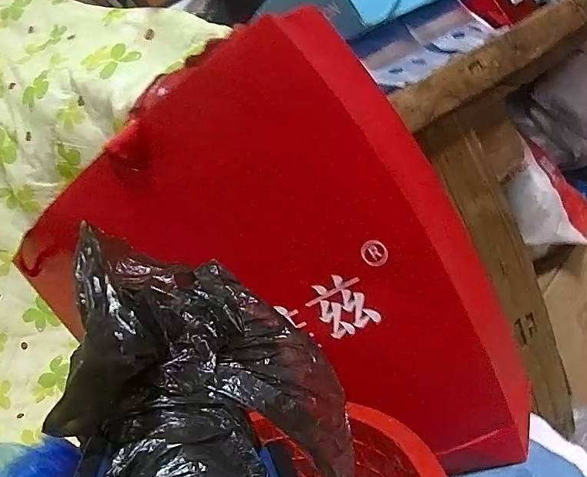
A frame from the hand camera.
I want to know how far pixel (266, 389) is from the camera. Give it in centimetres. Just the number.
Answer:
11.1
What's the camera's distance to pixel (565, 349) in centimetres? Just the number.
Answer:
65.6
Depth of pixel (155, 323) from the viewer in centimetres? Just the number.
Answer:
11.0
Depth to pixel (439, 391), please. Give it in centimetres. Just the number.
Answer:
27.9
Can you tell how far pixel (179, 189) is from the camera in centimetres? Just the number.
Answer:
25.0
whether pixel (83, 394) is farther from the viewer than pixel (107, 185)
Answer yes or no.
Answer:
no
